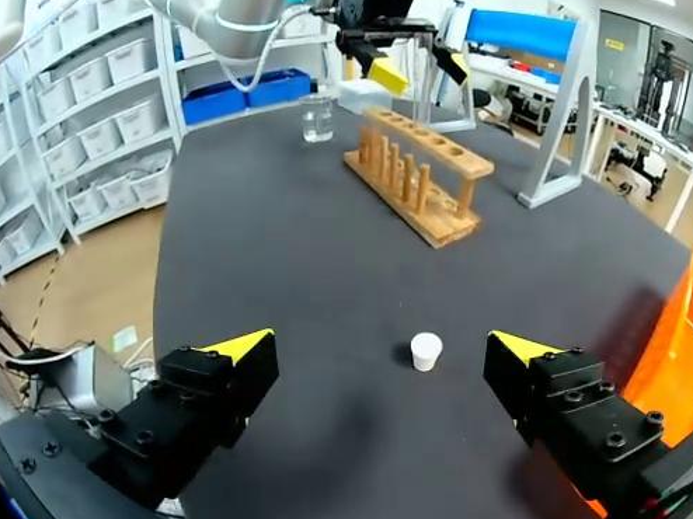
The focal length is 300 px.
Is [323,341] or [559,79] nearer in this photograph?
[323,341]

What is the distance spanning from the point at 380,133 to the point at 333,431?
329mm

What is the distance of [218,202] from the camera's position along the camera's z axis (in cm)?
40.2

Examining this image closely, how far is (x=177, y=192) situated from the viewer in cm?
43.5

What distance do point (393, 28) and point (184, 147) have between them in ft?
1.844

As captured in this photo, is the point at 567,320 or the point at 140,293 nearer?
the point at 567,320

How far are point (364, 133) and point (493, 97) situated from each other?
286.0 centimetres

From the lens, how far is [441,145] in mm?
294

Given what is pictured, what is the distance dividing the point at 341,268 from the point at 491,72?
2.243 meters

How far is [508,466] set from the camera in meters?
0.140

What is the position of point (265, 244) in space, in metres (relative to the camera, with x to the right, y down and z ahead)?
(-0.091, -0.015, 0.326)

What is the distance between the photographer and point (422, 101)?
498mm

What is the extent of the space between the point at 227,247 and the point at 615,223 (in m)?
0.533

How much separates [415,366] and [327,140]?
463 millimetres

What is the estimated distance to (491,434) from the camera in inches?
6.31

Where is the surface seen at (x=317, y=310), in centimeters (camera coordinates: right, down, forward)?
(-2.6, 4.5, 25.6)

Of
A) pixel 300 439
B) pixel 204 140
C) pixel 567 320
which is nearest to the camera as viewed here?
pixel 300 439

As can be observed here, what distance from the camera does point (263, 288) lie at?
28.0 cm

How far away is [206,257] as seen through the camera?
0.316m

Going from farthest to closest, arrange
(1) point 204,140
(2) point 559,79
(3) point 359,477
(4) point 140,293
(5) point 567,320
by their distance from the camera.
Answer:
(2) point 559,79, (4) point 140,293, (1) point 204,140, (5) point 567,320, (3) point 359,477

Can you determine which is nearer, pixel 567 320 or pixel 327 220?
pixel 567 320

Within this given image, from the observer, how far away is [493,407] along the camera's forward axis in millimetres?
174

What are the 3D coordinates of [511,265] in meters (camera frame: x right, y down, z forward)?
(0.169, 0.009, 0.272)
